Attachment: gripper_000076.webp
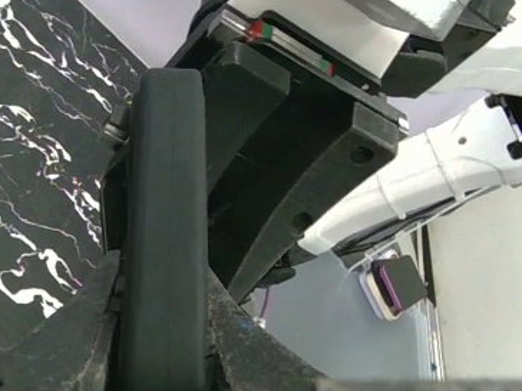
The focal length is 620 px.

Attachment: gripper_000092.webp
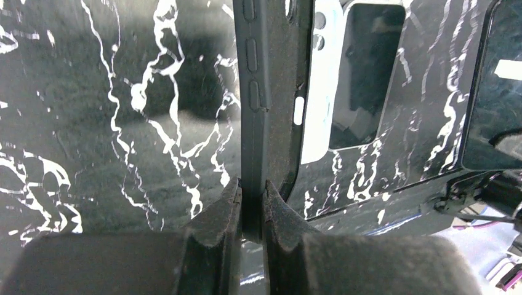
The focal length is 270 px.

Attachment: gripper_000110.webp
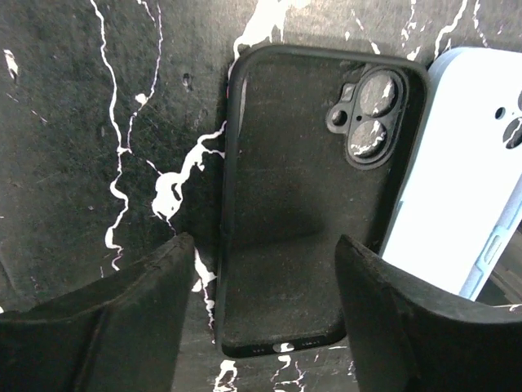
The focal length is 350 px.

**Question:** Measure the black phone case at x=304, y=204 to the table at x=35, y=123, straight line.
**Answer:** Approximately 10.3 cm.

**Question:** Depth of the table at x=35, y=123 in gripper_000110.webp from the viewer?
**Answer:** Somewhere near 11.4 cm.

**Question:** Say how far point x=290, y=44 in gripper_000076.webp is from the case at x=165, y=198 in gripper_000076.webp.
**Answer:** Looks like 12.0 cm.

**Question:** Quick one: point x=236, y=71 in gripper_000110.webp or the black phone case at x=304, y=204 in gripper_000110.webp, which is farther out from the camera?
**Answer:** Probably the black phone case at x=304, y=204 in gripper_000110.webp.

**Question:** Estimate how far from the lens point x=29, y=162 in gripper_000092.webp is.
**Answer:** 19.8 cm.

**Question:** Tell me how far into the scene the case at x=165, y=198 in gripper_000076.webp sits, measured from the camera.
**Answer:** Depth: 9.6 cm.

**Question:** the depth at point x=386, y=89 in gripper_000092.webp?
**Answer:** Around 28.6 cm.

